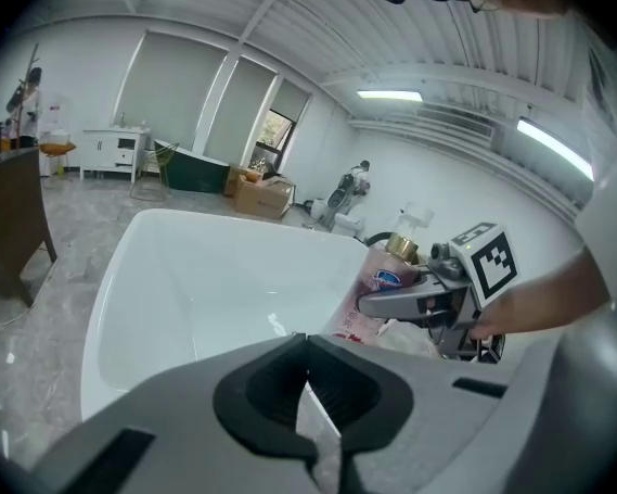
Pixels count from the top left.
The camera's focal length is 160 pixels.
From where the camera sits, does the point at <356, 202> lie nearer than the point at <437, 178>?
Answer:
nope
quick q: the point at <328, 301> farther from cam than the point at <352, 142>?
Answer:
nope
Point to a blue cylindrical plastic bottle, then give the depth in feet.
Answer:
not found
